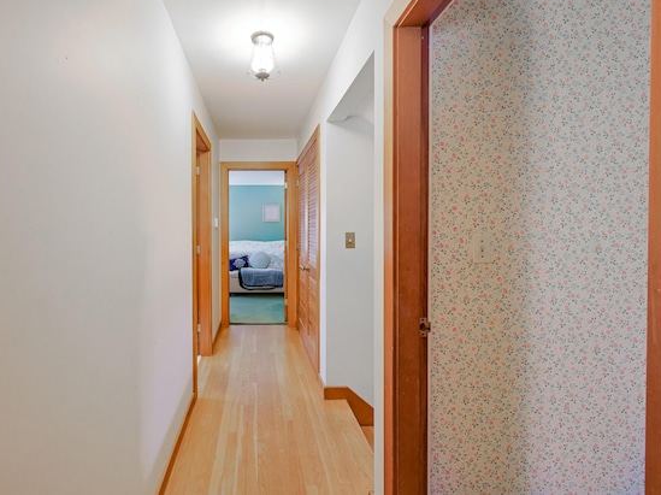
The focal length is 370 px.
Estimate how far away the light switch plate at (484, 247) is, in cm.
137.3
